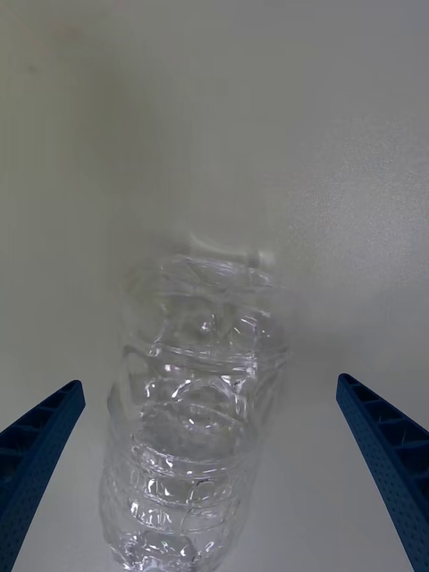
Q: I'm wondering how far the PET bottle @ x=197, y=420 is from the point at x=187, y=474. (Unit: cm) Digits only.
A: 2.8
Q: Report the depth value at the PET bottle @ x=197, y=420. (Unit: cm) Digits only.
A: 16.0
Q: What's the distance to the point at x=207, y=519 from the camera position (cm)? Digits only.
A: 17.1
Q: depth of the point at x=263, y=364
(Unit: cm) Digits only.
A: 15.2
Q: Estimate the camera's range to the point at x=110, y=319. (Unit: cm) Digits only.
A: 15.9
